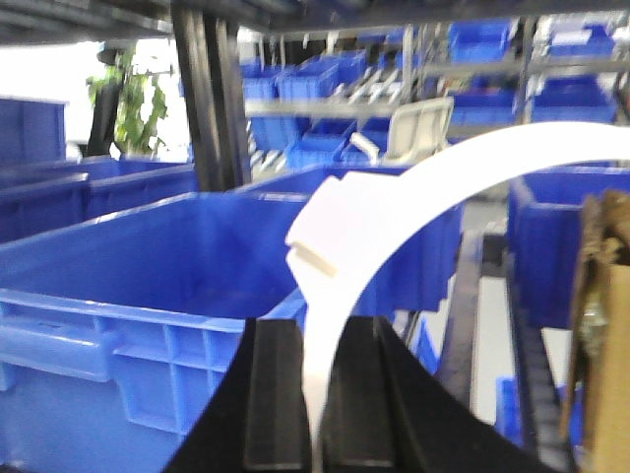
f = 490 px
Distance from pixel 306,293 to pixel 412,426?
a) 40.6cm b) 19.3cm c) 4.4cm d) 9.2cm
c
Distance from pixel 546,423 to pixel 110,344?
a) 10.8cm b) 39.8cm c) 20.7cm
b
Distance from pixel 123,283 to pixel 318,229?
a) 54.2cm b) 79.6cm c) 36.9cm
a
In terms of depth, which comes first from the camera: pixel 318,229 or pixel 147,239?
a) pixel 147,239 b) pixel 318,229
b
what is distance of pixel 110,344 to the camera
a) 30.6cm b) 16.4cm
a
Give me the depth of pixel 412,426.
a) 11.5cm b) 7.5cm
b
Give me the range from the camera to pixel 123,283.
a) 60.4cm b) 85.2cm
a
